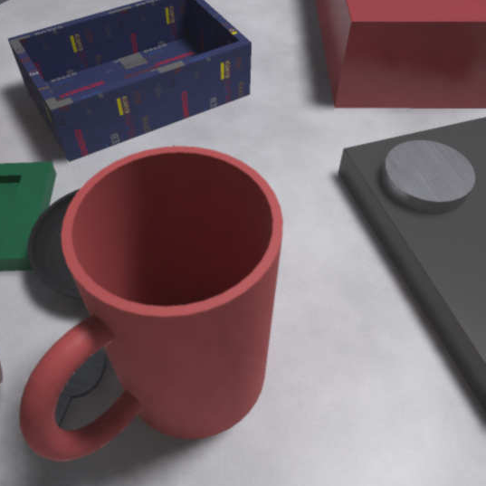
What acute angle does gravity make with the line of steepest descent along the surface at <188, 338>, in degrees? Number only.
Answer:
0
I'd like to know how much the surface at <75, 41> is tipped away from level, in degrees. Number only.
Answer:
90
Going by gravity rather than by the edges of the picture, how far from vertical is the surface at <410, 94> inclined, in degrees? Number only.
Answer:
0
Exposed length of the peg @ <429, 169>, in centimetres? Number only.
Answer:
1.0
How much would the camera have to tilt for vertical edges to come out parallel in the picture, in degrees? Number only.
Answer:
52
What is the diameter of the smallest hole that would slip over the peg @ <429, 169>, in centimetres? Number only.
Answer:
4.7
